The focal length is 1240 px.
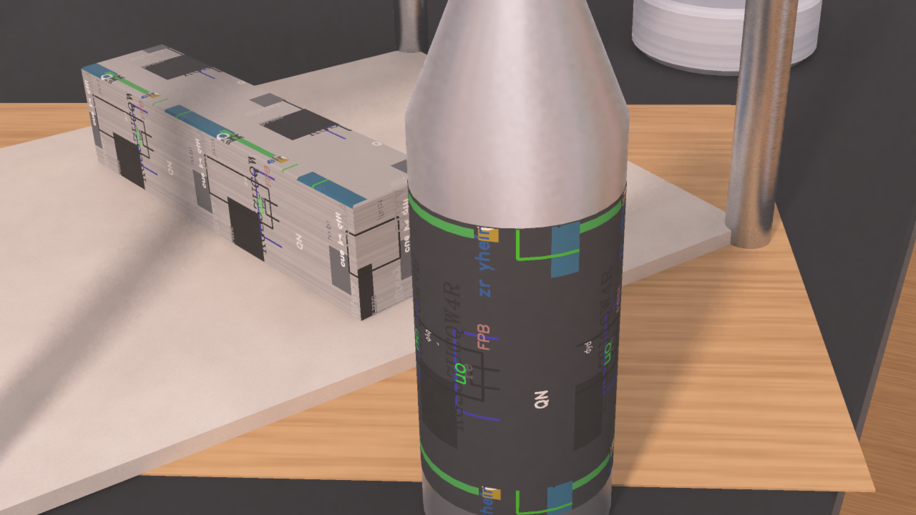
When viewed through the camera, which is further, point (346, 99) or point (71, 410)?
point (346, 99)

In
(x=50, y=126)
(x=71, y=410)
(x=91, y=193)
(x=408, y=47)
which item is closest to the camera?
(x=71, y=410)

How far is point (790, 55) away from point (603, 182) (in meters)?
0.185

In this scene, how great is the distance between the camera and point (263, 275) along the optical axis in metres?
0.451

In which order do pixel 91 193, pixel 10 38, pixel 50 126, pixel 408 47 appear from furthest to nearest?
pixel 10 38
pixel 408 47
pixel 50 126
pixel 91 193

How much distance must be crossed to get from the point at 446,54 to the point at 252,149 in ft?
0.590

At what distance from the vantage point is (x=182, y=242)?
475 mm

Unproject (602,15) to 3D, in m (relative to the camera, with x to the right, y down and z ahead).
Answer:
(0.083, -0.140, 0.715)

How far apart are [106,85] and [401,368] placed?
0.627 ft

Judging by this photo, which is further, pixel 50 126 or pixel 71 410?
pixel 50 126

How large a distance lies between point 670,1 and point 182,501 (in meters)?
0.384

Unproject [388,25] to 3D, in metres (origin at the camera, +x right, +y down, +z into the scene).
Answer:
(-0.039, -0.133, 0.708)

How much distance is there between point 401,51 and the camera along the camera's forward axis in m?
0.650

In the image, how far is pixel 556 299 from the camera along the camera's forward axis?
0.949 ft

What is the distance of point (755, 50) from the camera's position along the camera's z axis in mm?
435

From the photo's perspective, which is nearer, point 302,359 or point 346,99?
point 302,359

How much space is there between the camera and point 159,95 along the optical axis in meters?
0.487

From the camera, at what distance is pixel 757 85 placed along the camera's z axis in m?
0.440

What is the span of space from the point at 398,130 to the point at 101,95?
0.131 m

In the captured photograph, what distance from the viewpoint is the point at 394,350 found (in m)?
0.407

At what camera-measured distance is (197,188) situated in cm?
47.7

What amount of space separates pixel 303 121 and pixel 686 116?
20.6cm

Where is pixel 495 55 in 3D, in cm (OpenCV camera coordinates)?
(0.8, -4.4, 26.8)
